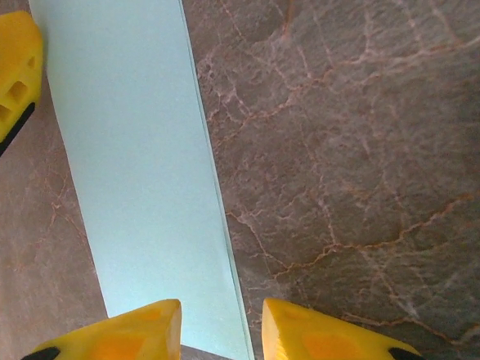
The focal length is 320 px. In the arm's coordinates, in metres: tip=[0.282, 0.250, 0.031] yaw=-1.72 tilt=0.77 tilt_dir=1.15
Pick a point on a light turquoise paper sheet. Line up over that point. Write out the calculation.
Light turquoise paper sheet: pixel (128, 102)
Going straight down, the gripper lands at: (253, 293)
Error right in the image ≈ -0.061 m
Error up in the image ≈ 0.060 m
Image right, in the arm's axes = (cos(yaw), sin(yaw)) = (cos(-1.72), sin(-1.72)) = (-0.149, -0.989)
Image up, in the arm's axes = (-sin(yaw), cos(yaw)) = (0.989, -0.149)
Move = error right × image right + error up × image up = -0.061 × (-0.149, -0.989) + 0.060 × (0.989, -0.149) = (0.068, 0.051) m
Target = tip + move = (0.282, 0.250) + (0.068, 0.051) = (0.350, 0.301) m
Distance to move = √(0.068² + 0.051²) = 0.085 m
Lined up before the move (within 0.02 m)? 0.085 ≥ 0.02, so no
